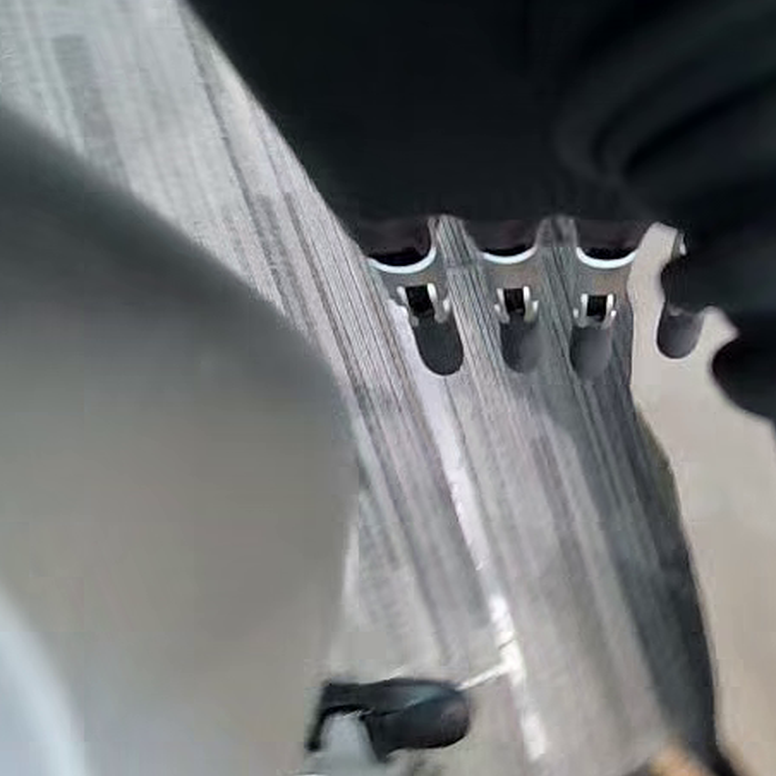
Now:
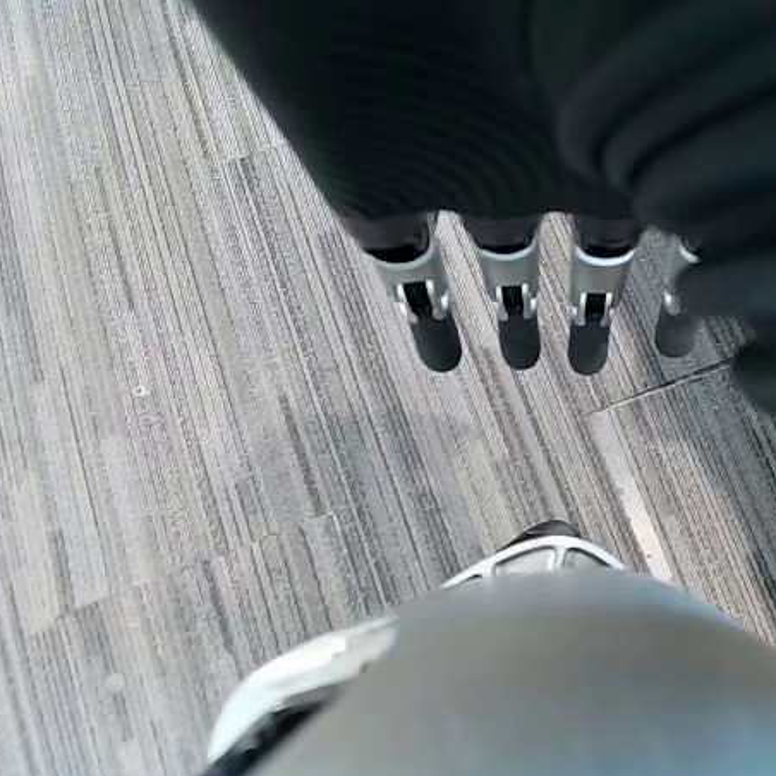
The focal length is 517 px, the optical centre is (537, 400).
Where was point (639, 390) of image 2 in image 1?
hidden
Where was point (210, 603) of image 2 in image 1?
out of view
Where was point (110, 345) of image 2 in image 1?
out of view
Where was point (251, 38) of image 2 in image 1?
on the gripper
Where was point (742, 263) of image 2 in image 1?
on the gripper
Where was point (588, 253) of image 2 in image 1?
on the gripper
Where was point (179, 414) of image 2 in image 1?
out of view
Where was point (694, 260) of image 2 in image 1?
on the gripper
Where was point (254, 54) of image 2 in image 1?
on the gripper
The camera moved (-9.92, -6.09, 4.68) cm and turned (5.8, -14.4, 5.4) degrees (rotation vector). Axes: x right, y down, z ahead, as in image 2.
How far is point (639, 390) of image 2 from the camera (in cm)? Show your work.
Same point in image 1: hidden, so can't triangulate
Depth ≈ 53.2 cm
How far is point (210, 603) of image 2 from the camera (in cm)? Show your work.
Same point in image 1: out of view, so can't triangulate
Depth ≈ 47.9 cm
